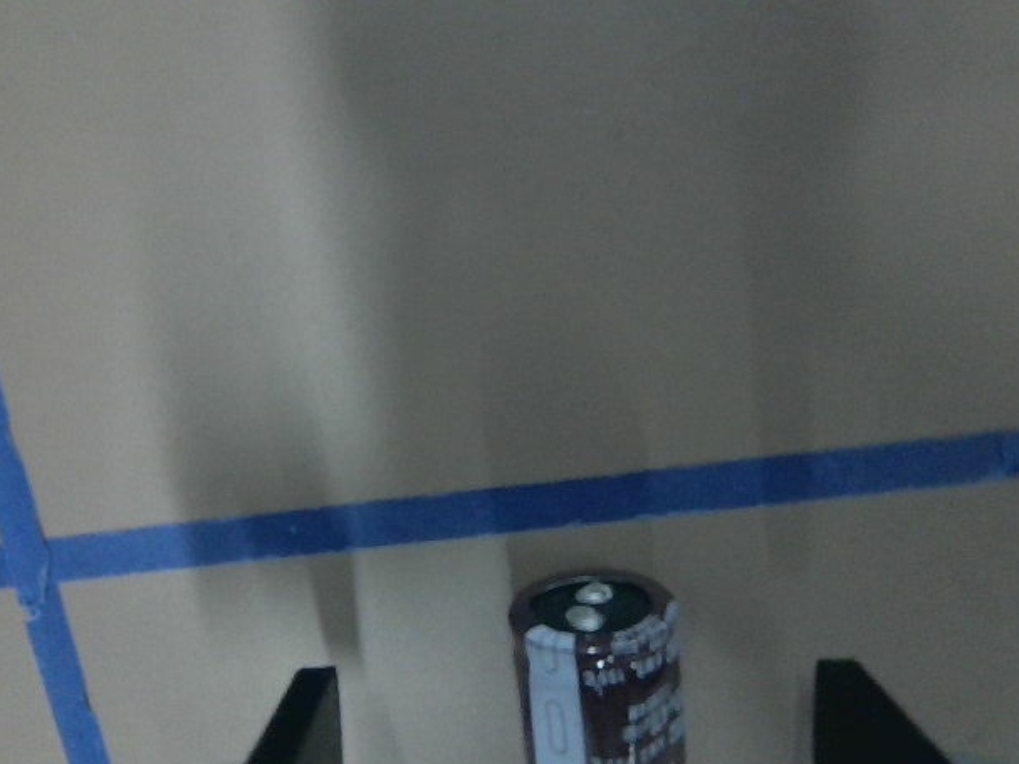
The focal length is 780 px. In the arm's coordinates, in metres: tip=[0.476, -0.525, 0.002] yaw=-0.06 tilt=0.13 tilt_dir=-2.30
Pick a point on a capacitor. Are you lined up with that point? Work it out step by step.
Capacitor: at (603, 695)
Going straight down, the gripper lands at: (569, 681)
Gap right in the image ≈ 0.007 m
Gap up in the image ≈ -0.001 m
Image right, in the arm's axes = (cos(yaw), sin(yaw)) = (cos(-0.06), sin(-0.06)) = (0.998, -0.060)
Image up, in the arm's axes = (-sin(yaw), cos(yaw)) = (0.060, 0.998)
Move = gap right × image right + gap up × image up = 0.007 × (0.998, -0.060) + (-0.001) × (0.060, 0.998) = (0.007, -0.001) m
Target = tip + move = (0.476, -0.525) + (0.007, -0.001) = (0.483, -0.526) m
Length of the move = √(0.007² + (-0.001)²) = 0.007 m
Lined up (within 0.02 m)? 0.007 < 0.02, so yes
